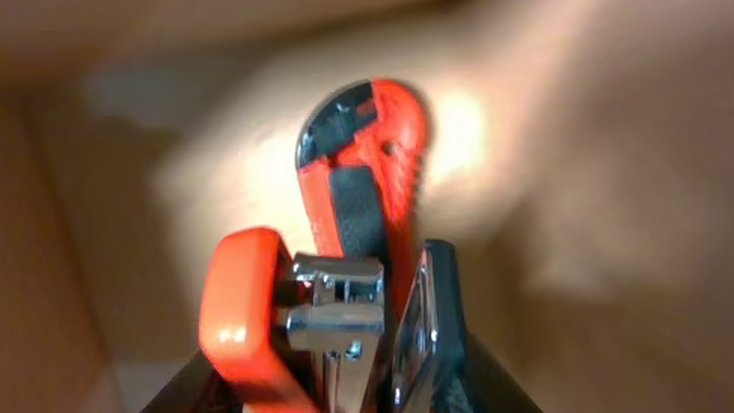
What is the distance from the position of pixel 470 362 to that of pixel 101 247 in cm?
11.7

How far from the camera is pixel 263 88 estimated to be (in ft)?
0.450

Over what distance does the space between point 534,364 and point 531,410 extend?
90 millimetres

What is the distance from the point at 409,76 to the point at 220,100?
0.178ft

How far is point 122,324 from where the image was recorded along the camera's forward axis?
0.488 ft

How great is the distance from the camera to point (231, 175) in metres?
0.142

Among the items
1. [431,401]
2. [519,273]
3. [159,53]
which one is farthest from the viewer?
[519,273]

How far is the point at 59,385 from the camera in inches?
5.15

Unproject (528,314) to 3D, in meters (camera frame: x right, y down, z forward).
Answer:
(0.047, 0.031, 0.147)

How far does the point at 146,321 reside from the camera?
14.9 centimetres

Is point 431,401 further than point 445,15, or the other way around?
point 445,15

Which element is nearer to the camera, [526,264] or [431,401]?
[431,401]

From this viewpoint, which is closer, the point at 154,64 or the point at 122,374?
the point at 154,64

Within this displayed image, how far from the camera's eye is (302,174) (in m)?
0.135

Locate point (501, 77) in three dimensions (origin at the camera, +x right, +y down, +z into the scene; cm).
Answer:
(3.6, -3.5, 13.5)

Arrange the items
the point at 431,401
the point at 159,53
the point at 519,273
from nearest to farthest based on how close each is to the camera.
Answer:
the point at 431,401 < the point at 159,53 < the point at 519,273

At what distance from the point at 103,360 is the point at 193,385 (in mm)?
101

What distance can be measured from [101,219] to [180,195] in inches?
0.99

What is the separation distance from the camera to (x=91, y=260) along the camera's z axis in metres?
0.143

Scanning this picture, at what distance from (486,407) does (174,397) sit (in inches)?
1.65

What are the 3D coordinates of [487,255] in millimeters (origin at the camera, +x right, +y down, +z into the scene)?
(36, 15, 151)

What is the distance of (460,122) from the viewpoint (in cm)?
14.2

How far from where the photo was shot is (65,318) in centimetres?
13.6
